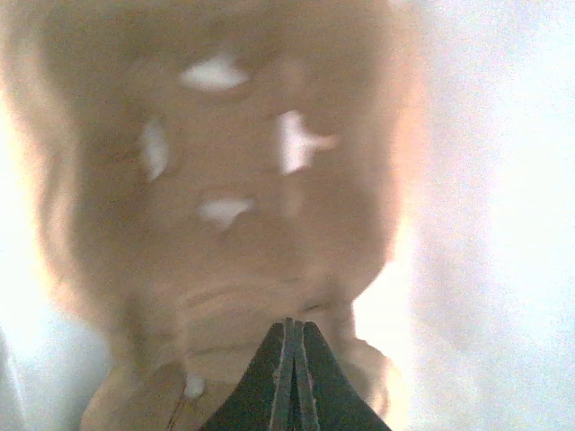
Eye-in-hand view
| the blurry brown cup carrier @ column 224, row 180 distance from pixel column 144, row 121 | 0.036 metres. |
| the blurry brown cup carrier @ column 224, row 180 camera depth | 0.135 metres. |
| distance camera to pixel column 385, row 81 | 0.131 metres. |
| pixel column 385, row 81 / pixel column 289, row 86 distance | 0.036 metres. |
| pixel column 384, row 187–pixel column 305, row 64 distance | 0.056 metres. |
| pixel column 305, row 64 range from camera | 0.129 metres. |
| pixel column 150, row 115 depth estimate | 0.129 metres. |
